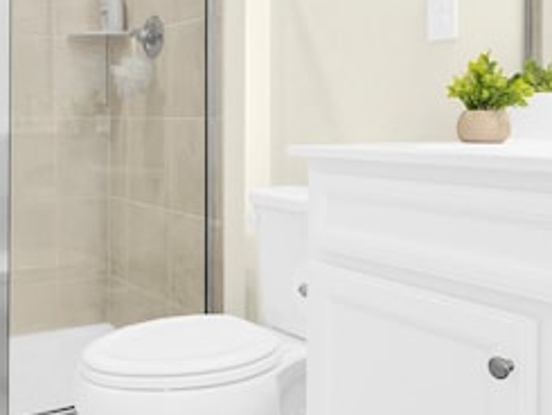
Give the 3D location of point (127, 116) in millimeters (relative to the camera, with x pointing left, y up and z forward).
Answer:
(474, 289, 2283)

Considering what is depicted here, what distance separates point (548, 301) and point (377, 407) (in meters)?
0.34

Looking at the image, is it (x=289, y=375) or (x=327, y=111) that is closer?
(x=289, y=375)

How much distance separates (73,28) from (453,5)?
1105mm

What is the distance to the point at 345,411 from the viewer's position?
4.17 ft

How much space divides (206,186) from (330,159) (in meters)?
1.03

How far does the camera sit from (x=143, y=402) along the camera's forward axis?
142cm

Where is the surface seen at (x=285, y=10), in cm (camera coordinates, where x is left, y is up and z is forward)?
(-2, 56, 206)

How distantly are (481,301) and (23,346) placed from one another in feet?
4.77

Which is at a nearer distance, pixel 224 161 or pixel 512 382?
pixel 512 382

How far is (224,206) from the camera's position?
2.20 meters

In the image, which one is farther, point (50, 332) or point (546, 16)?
point (50, 332)

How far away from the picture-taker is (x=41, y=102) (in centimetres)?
208

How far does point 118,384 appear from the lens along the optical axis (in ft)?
4.70

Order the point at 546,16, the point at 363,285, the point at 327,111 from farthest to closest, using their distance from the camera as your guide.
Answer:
the point at 327,111 > the point at 546,16 > the point at 363,285

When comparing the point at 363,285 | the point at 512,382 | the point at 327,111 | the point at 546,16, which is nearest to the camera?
the point at 512,382

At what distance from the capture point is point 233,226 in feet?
7.19

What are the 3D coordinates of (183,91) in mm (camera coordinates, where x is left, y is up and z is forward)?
(289, 360, 2245)

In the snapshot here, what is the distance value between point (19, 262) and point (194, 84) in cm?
75

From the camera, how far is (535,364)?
101 cm

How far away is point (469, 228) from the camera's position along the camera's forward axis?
42.1 inches

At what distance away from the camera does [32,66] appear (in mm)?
2035

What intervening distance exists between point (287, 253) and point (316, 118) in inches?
17.0
